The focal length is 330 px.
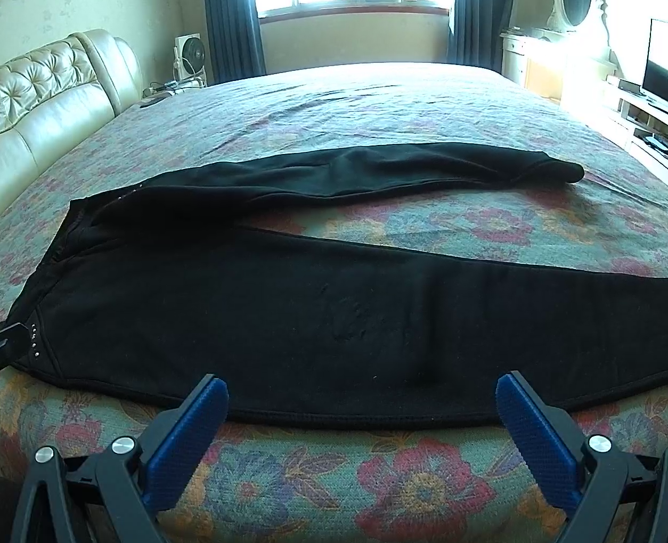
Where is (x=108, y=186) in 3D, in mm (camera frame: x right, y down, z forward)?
(-471, -177, 547)

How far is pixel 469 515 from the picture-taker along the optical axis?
0.130 meters

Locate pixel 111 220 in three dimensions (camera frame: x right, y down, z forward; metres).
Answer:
(-0.346, -0.081, 0.418)

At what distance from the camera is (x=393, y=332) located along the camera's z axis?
22.7 cm

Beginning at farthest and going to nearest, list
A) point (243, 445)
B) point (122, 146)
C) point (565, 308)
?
point (122, 146)
point (565, 308)
point (243, 445)

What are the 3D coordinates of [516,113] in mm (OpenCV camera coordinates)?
(431, -390, 639)

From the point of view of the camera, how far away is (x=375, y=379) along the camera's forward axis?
0.201 metres

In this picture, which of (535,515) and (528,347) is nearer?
(535,515)

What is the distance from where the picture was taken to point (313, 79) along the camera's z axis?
1.045m

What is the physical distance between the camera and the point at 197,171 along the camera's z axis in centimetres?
45.4

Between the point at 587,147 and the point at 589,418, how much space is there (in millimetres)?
607

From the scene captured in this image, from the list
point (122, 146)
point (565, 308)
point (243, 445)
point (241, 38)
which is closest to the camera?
point (243, 445)

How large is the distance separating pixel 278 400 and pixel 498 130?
603 millimetres

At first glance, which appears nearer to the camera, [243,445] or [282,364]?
[243,445]

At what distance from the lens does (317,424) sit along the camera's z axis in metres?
0.182

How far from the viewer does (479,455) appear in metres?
0.155

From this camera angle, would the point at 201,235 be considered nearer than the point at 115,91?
Yes

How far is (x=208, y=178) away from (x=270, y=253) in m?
0.213

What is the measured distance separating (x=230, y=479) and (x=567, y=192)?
48.6 centimetres

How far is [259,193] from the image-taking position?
35.9 cm

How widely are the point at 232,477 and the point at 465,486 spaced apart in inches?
5.33

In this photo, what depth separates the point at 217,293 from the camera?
0.923 ft

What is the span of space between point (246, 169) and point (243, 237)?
0.520ft
